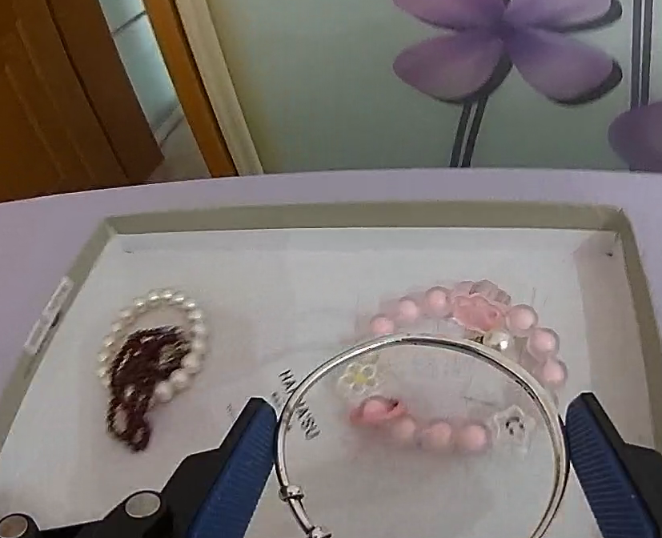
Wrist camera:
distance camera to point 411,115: 63.0 centimeters
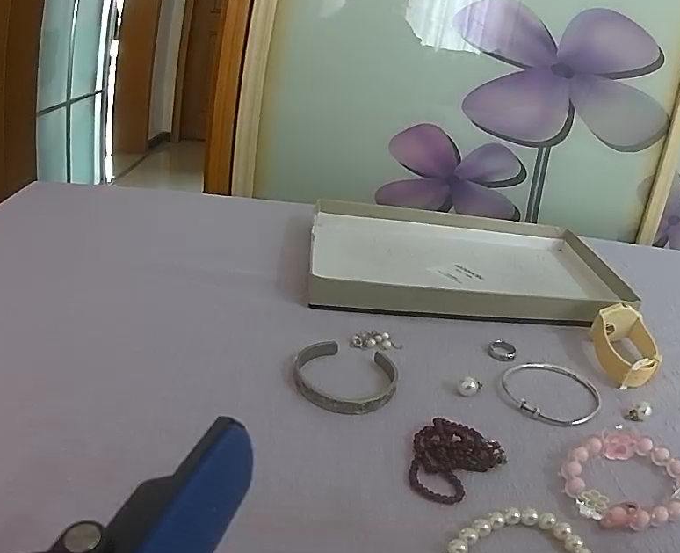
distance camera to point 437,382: 35.4 centimeters
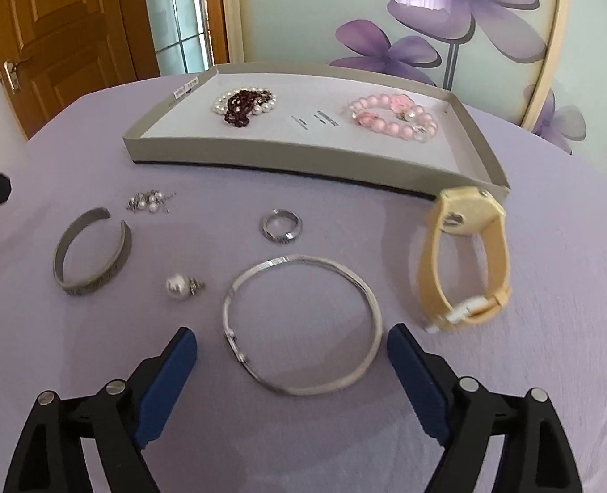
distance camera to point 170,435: 8.7 centimeters
